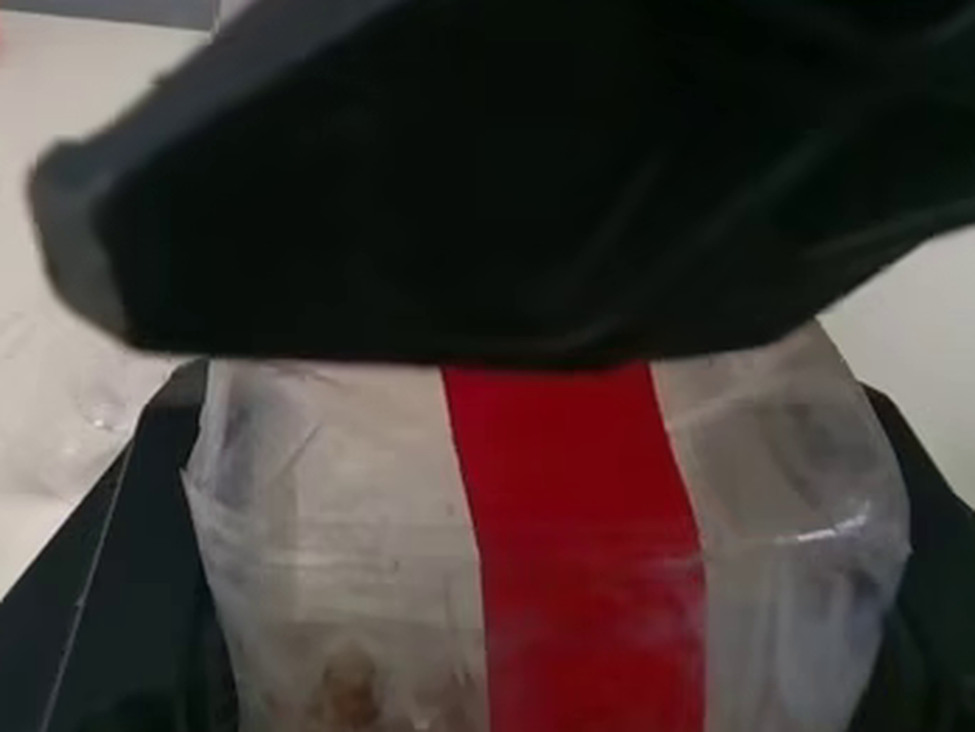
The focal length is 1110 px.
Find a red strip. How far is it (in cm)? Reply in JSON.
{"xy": [578, 635], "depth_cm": 5.8}
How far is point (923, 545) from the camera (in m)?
0.063
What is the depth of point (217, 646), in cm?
6.1
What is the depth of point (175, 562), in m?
0.064
